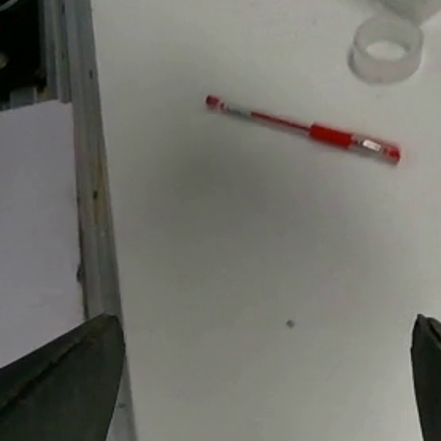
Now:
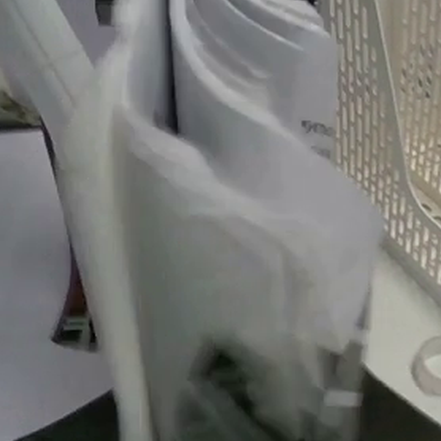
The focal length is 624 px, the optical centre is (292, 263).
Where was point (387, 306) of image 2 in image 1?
[309, 6]
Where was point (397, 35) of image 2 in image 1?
out of view
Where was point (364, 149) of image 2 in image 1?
out of view
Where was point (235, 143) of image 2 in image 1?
moved
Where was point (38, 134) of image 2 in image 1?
out of view
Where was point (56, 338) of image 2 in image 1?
out of view
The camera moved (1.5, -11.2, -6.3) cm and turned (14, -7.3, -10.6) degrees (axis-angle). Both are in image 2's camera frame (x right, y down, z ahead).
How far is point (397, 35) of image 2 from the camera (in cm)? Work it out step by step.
Match in image 1: out of view, so can't triangulate
Depth: about 58.6 cm
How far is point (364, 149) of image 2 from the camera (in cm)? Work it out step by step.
Match in image 1: out of view, so can't triangulate
Depth: about 59.0 cm
